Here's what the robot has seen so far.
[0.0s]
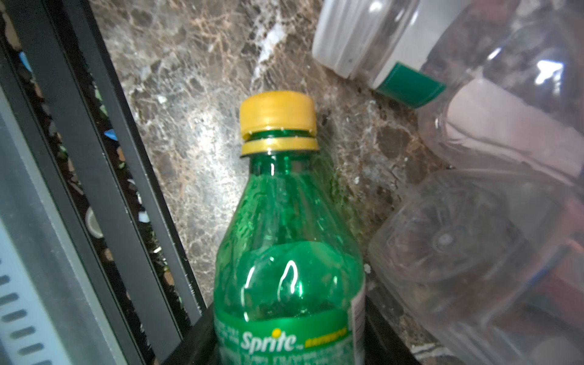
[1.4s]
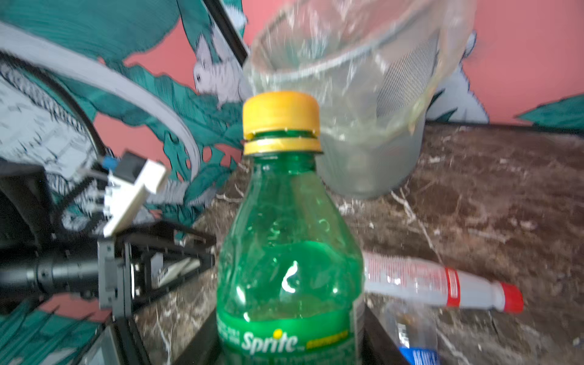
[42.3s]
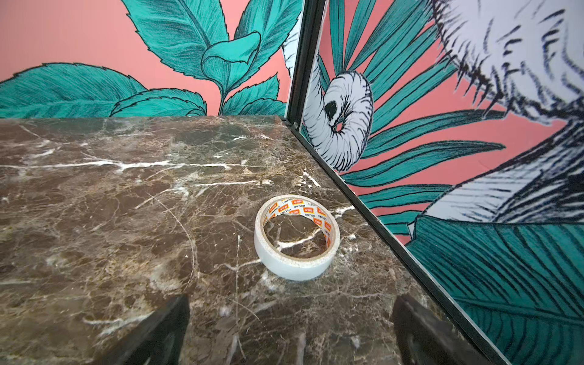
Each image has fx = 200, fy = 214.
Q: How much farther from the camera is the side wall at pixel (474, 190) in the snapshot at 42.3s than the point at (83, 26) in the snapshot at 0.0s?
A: 0.12 metres
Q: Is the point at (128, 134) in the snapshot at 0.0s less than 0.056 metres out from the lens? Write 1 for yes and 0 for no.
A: 0
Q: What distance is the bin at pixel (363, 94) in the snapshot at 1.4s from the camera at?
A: 0.21 metres
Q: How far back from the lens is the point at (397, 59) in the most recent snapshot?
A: 0.29 metres
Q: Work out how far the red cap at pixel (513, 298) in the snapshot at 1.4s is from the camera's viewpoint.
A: 0.24 metres
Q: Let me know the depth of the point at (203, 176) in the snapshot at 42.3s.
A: 0.28 metres
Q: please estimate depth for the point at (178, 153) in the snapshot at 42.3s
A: 0.31 metres
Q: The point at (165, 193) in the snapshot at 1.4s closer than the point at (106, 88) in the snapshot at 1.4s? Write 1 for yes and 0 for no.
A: 0
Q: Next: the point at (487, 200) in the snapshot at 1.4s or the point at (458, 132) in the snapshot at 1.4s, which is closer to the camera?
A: the point at (487, 200) in the snapshot at 1.4s
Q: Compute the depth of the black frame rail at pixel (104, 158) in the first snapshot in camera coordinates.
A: 0.12 metres
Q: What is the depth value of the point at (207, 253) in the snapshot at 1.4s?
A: 0.22 metres
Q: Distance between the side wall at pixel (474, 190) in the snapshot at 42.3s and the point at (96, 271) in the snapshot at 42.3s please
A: 0.38 metres
